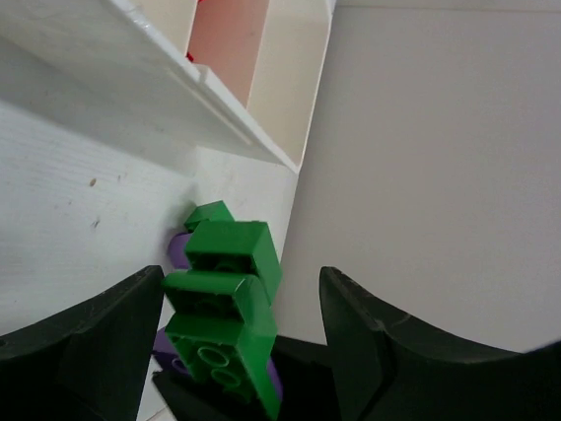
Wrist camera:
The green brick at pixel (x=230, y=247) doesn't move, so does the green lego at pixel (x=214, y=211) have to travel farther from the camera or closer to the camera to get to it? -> Closer
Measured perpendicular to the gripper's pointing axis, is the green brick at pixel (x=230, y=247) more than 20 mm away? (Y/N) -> N
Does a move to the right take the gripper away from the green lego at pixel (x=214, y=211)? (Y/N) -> Y
